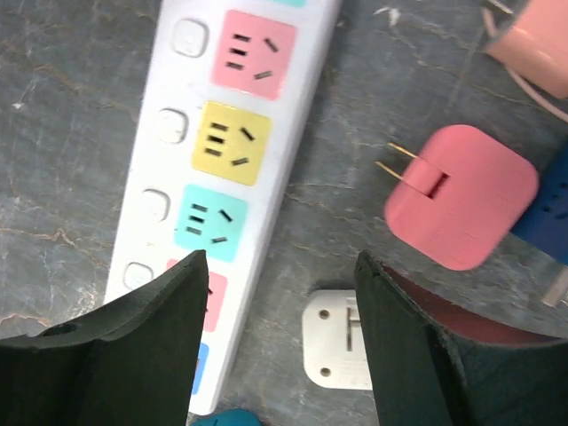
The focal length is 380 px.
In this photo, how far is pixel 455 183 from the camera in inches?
7.40

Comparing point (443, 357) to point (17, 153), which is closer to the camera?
point (443, 357)

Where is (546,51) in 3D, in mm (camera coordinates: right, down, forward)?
(110, -68, 158)

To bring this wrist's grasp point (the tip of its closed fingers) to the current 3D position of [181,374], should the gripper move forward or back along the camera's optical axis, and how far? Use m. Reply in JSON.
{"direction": "back", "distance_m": 0.041}

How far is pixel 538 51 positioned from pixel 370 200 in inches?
3.92

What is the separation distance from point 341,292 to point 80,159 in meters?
0.174

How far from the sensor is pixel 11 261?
253 mm

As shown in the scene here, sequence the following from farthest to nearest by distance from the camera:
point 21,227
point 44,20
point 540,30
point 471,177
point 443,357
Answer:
point 21,227 → point 44,20 → point 471,177 → point 540,30 → point 443,357

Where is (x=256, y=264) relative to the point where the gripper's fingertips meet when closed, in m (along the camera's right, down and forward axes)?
(-0.013, 0.010, 0.050)

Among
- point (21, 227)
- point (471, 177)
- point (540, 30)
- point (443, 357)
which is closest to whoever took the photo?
point (443, 357)

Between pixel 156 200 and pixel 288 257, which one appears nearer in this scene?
pixel 156 200

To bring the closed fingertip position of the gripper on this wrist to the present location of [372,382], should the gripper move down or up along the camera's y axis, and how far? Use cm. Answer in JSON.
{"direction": "down", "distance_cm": 3.6}

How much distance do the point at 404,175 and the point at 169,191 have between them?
0.393 feet

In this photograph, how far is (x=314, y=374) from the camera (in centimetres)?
22.0

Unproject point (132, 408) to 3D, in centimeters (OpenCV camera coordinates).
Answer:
(-3.0, 3.9, 7.5)

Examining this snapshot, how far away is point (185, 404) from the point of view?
0.114 metres

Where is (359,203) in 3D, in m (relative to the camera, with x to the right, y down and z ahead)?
(0.042, -0.005, 0.213)

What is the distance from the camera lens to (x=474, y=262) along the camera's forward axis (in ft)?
0.635

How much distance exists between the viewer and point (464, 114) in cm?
19.6

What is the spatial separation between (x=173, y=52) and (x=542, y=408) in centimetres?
18.7

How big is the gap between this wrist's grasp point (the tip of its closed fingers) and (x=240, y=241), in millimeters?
50

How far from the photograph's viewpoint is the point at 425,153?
190mm

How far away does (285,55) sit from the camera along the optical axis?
174 mm

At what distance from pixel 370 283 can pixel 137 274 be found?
13.8 centimetres

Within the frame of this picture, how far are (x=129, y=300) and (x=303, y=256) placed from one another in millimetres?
139

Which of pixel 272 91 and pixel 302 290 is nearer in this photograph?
pixel 272 91

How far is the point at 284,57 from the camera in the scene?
17.4cm
